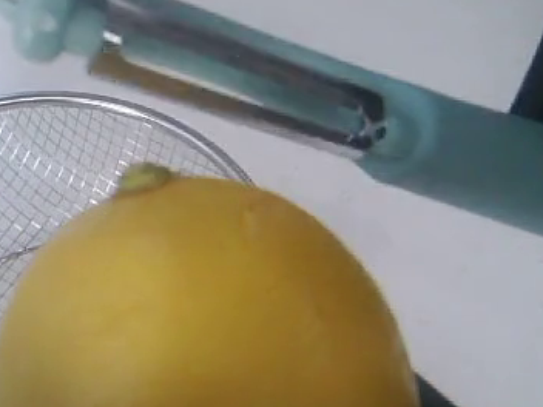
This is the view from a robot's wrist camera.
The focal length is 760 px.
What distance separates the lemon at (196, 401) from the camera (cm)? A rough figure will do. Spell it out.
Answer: Eight centimetres
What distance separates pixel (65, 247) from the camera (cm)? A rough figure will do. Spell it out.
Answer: Nine centimetres
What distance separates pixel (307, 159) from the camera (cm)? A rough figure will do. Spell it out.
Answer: Forty-three centimetres
